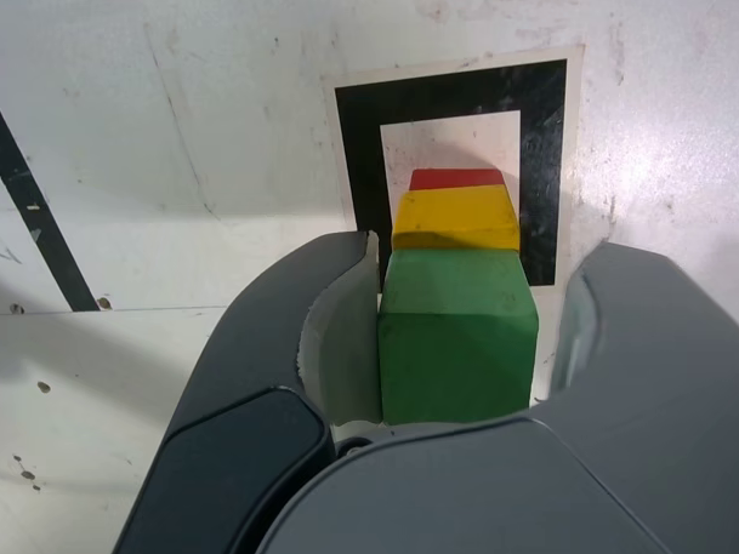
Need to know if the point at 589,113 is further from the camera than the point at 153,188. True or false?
false
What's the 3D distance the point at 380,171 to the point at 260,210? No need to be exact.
roughly 7 cm
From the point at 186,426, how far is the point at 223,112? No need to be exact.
roughly 19 cm
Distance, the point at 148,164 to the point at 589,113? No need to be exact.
roughly 21 cm
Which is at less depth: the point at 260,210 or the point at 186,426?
the point at 186,426
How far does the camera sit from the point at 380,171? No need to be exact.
roughly 23 cm
